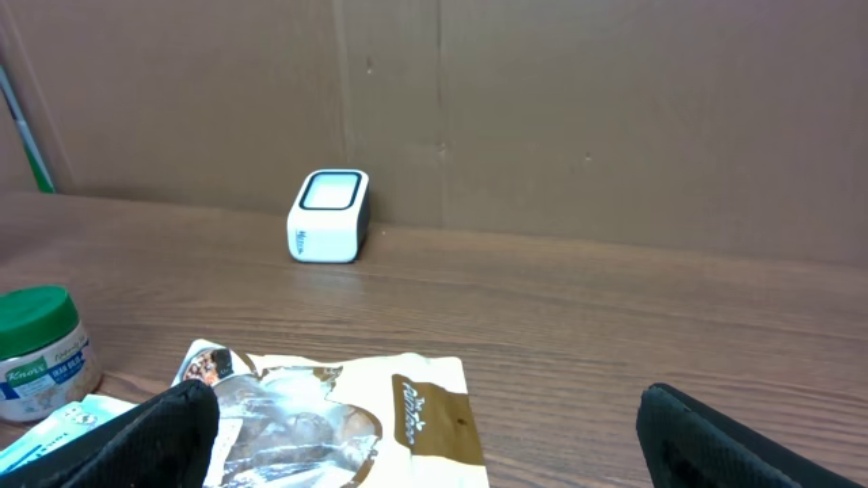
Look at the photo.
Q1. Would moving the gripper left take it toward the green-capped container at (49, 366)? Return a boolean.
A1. True

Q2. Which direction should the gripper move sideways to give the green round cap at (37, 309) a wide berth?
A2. Right.

